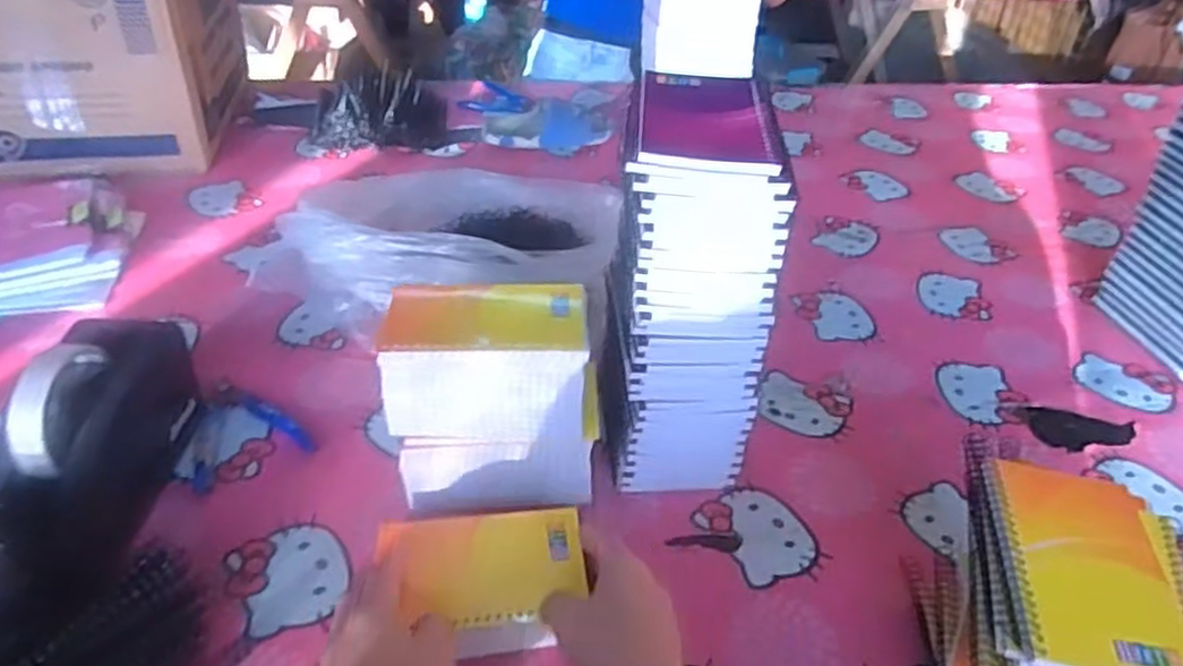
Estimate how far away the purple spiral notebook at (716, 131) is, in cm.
50.5
